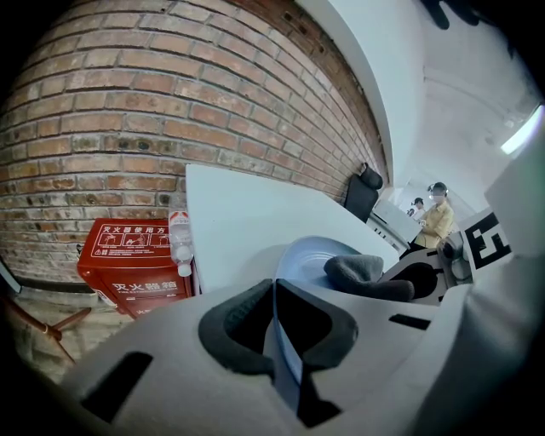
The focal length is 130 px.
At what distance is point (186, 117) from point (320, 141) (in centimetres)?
60.1

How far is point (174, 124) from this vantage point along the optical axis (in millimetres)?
263

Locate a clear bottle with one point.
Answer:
(180, 242)

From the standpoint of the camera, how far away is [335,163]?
0.78 metres

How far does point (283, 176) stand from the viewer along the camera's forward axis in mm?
610

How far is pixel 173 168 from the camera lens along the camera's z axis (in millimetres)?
332

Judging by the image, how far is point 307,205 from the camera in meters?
0.48

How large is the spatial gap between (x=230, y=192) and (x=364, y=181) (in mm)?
1221

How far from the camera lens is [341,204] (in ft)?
4.11

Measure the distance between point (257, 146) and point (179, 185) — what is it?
312 mm

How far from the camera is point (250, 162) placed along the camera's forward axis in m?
0.47

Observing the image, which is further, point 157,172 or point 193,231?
point 157,172

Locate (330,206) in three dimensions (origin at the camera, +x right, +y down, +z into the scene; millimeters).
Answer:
(303, -56, 638)

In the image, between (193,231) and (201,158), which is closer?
(193,231)

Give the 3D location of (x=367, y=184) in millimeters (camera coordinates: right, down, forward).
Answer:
(890, -309, 1033)

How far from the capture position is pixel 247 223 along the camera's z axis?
0.738 feet

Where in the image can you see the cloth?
(365, 274)

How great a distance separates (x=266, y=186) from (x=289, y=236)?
0.26 m

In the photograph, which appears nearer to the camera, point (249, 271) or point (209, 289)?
point (209, 289)

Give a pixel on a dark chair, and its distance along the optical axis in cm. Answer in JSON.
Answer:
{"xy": [364, 186], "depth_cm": 103.1}
